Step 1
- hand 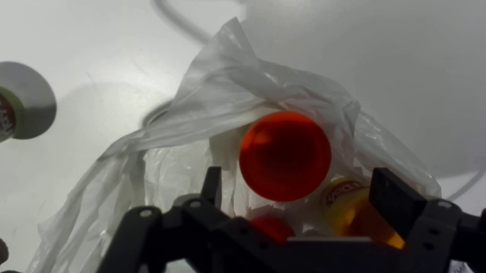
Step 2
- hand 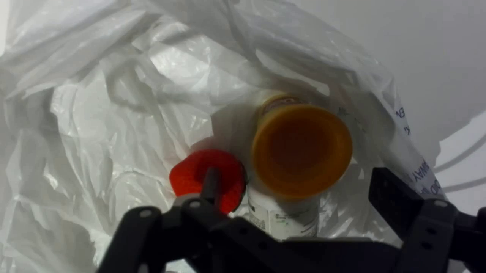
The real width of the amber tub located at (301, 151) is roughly 5.0 cm.
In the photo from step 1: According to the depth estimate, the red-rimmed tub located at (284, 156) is 15.9 cm from the camera.
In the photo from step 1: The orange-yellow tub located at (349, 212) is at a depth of 17.4 cm.
